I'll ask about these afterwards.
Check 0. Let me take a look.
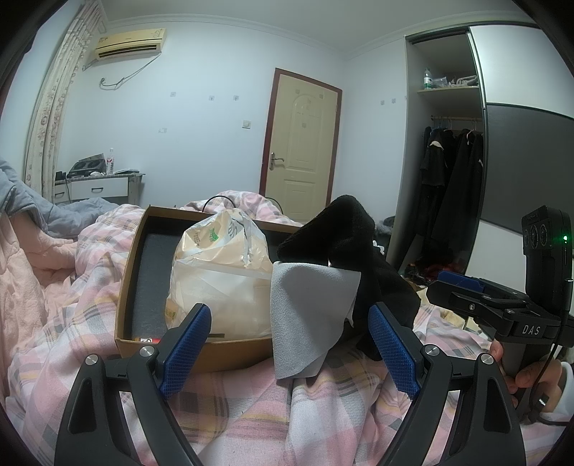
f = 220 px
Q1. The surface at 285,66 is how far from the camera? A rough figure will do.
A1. about 6 ft

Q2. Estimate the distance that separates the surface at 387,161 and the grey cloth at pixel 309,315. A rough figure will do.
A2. about 6 ft

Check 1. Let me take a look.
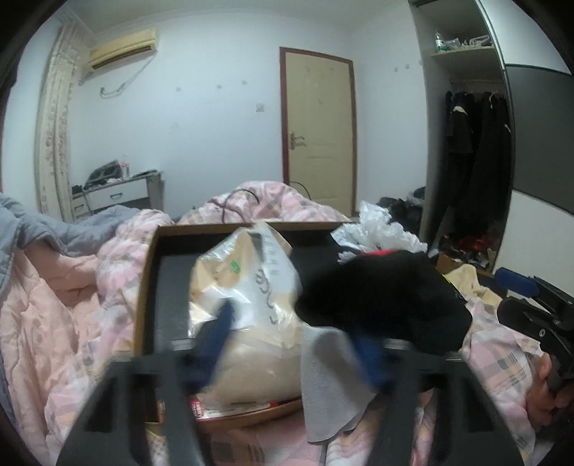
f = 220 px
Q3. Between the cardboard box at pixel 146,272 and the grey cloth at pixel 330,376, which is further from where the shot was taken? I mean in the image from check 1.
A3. the cardboard box

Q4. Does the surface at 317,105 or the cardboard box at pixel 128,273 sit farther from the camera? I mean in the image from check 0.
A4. the surface at 317,105

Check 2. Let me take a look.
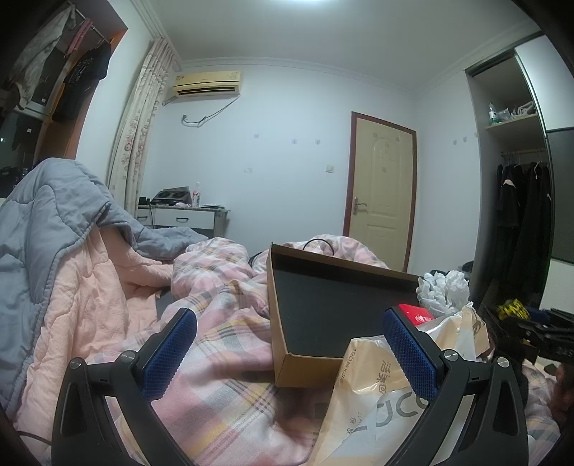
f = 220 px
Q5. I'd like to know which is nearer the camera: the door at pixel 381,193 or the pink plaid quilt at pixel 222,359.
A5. the pink plaid quilt

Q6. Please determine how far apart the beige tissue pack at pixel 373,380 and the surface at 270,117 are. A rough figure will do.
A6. about 7 ft

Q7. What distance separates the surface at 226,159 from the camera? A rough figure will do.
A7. about 6 ft

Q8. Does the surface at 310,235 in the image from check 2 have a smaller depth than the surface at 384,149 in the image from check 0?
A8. nope

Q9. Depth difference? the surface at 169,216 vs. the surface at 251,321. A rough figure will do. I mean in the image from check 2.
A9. about 4 ft

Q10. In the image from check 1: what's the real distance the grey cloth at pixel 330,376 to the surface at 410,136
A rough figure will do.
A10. about 6 ft

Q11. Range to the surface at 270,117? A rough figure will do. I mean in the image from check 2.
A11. about 6 ft

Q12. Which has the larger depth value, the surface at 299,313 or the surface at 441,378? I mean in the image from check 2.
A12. the surface at 299,313

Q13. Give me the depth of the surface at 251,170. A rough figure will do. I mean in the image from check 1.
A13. about 6 ft

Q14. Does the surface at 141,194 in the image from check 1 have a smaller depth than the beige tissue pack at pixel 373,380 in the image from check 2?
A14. nope

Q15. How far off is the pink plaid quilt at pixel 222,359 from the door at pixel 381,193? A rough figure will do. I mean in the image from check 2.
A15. about 7 ft

